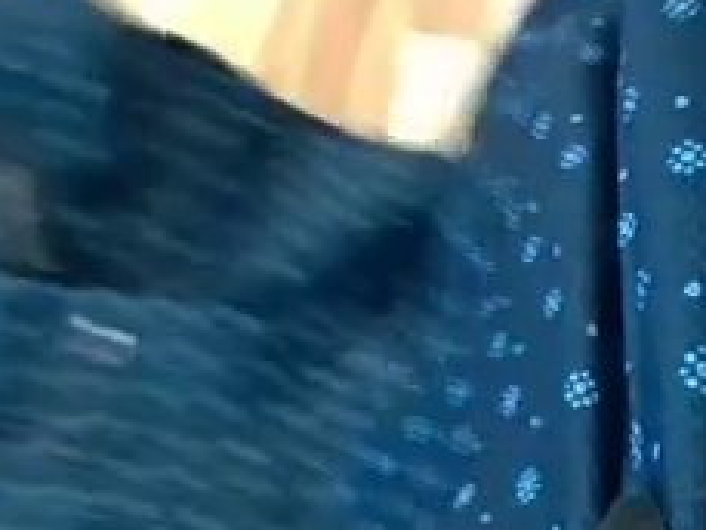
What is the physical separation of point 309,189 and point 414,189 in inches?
1.38

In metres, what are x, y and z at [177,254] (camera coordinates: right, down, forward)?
(-0.054, -0.002, 0.348)

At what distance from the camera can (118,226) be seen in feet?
1.158

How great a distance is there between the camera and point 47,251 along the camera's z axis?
350 millimetres

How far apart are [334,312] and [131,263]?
0.220 ft

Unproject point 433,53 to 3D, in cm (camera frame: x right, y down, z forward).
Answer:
(3.2, -8.0, 39.5)

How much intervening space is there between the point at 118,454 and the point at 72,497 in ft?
0.057

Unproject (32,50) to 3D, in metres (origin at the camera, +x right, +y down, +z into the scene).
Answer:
(-0.099, -0.068, 0.366)

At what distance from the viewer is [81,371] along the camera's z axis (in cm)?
33.0

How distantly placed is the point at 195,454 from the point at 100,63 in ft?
0.441

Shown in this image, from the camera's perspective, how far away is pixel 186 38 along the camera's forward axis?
37.5 centimetres

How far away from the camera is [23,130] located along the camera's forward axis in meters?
0.360

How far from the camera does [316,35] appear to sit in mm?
401

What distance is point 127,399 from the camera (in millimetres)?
325

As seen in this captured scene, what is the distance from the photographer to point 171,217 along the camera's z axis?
35.4 cm

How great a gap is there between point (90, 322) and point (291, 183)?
7.7 cm

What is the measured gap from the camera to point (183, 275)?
34.5 centimetres
